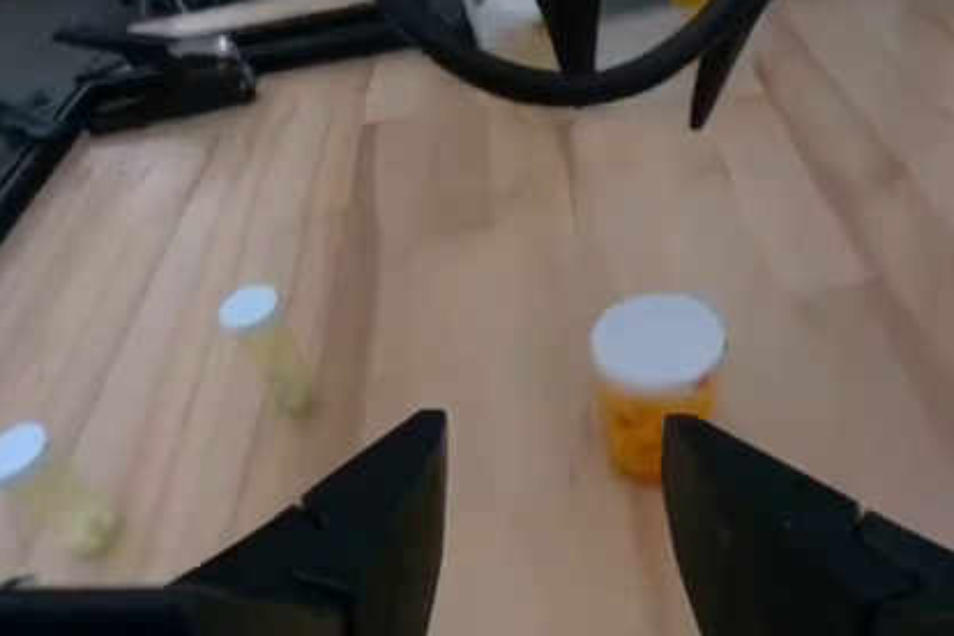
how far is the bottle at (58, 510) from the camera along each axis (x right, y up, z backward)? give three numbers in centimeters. (-17.4, -7.2, -29.2)
